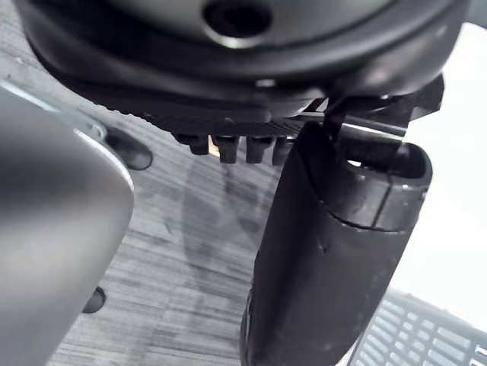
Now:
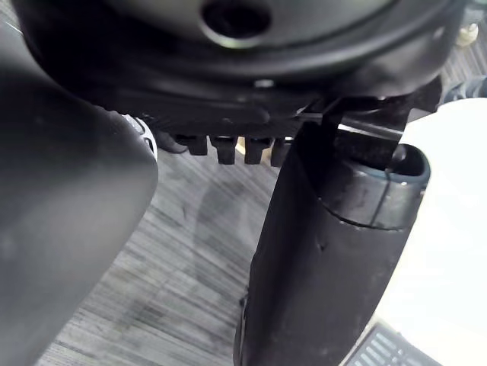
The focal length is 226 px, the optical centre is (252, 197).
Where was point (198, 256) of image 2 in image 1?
[195, 267]
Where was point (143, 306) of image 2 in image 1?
[152, 331]
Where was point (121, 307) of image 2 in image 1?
[130, 337]
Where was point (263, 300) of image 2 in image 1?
on the gripper
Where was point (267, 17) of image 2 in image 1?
on the gripper
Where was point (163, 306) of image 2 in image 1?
[173, 325]
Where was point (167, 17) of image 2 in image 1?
on the gripper
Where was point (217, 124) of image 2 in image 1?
on the gripper
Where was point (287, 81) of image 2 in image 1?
on the gripper
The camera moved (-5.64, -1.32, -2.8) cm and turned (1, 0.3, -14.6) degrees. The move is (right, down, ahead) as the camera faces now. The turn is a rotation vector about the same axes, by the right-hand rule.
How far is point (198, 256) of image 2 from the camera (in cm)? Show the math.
Match in image 1: (195, 267)
Lens distortion: small
With the camera's turn undone = (195, 267) rotated by (-1, -0.3, 14.6) degrees = (177, 254)
Parallax in x = 177 - 198 = -21 px
Pixels from centre = 177 - 252 = -75 px
Depth = (focal length * move right - pixels from centre * move ahead) / parallax = (226 * (-5.64) - (-75) * (-2.8)) / (-21) = (-1274.64 - 210) / (-21) = -1484.64 / (-21) = 70.7 cm
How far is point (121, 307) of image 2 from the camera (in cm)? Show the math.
Match in image 1: (130, 337)
Lens distortion: small
With the camera's turn undone = (130, 337) rotated by (-1, -0.3, 14.6) degrees = (95, 307)
Parallax in x = 95 - 121 = -26 px
Pixels from centre = 95 - 252 = -157 px
Depth = (focal length * move right - pixels from centre * move ahead) / parallax = (226 * (-5.64) - (-157) * (-2.8)) / (-26) = (-1274.64 - 439.6) / (-26) = -1714.24 / (-26) = 65.9 cm
